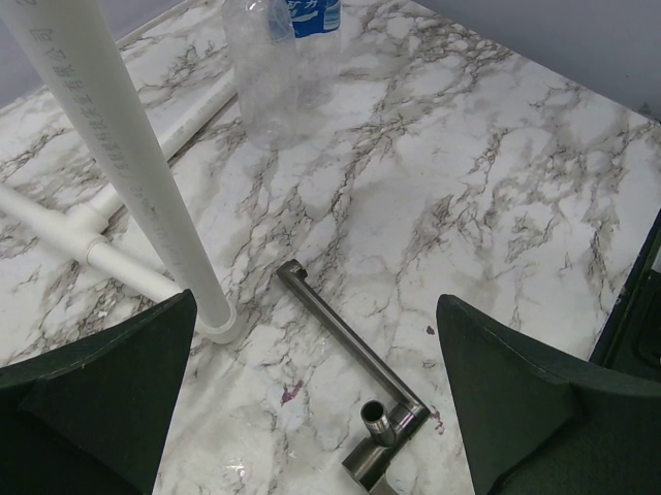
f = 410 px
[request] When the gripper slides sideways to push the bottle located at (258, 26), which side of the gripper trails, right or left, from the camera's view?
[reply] right
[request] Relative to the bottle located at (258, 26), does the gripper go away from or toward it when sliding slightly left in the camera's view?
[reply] toward
